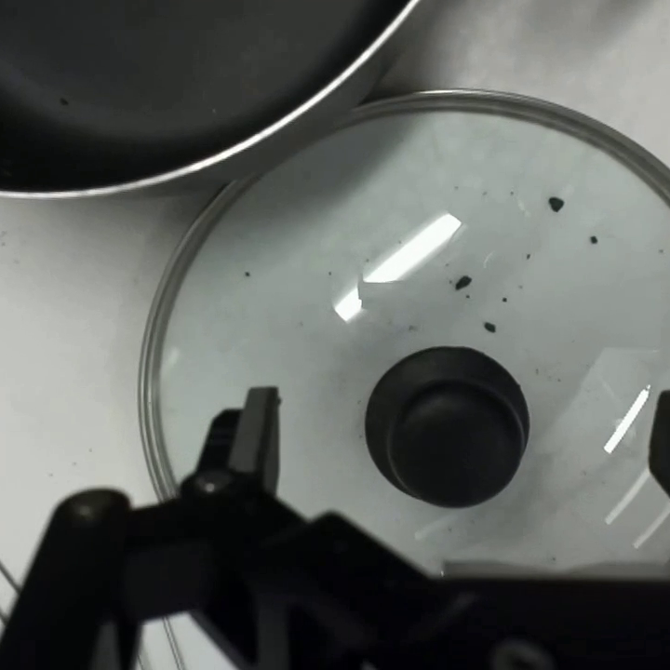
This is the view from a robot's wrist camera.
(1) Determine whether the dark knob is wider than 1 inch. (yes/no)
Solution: yes
